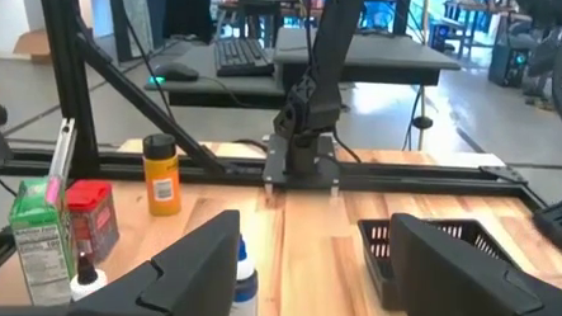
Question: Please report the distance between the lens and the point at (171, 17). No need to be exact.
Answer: 464 cm.

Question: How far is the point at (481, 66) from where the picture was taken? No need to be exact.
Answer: 492 cm.

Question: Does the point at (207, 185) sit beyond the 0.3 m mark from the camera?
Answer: Yep.

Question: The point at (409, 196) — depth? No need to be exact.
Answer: 67 cm.

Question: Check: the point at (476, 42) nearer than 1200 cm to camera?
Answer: Yep.

